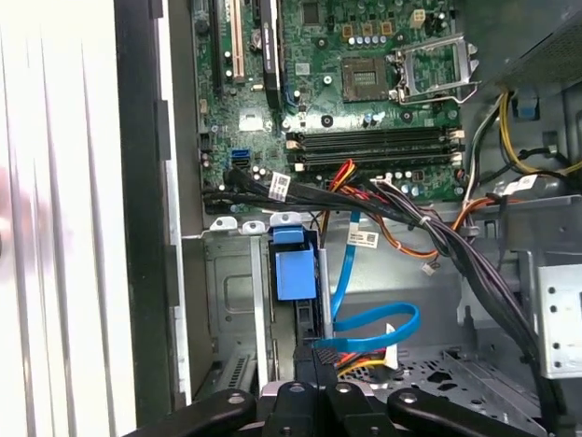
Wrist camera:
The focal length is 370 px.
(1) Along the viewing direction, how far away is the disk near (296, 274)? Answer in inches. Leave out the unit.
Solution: 8.0
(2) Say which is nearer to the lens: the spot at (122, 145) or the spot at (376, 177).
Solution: spot at (122, 145)
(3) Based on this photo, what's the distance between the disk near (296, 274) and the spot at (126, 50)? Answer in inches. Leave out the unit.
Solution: 5.8
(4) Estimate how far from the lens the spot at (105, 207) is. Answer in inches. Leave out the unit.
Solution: 14.3
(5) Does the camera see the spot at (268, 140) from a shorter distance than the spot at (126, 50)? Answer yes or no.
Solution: No
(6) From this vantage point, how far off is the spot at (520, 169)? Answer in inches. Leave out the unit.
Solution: 12.5
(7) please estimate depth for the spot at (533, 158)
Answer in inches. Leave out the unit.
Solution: 14.0
